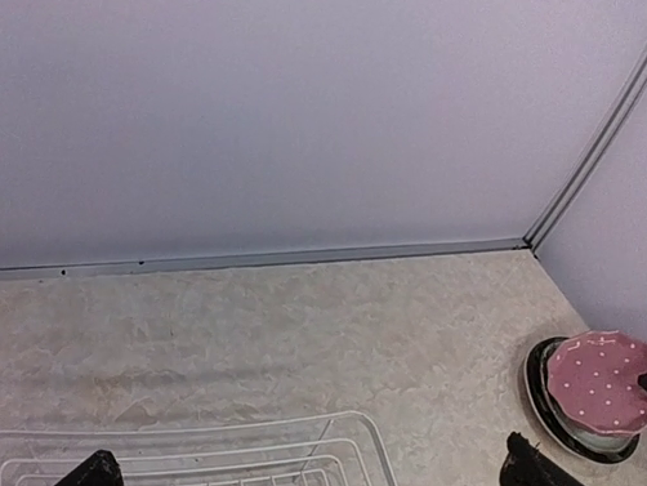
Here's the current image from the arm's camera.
| the spot at [369, 365] distance from viewpoint | 54 cm. |
| camera range gap the spot at [423, 370] over the spot at [144, 353] | 11 cm. |
| farther object (the spot at [135, 81] | the spot at [416, 47]) | The spot at [416, 47]. |
| distance between the spot at [369, 365] and the spot at [416, 47] | 39 cm. |
| the spot at [436, 437] depth (from camera) | 49 cm. |
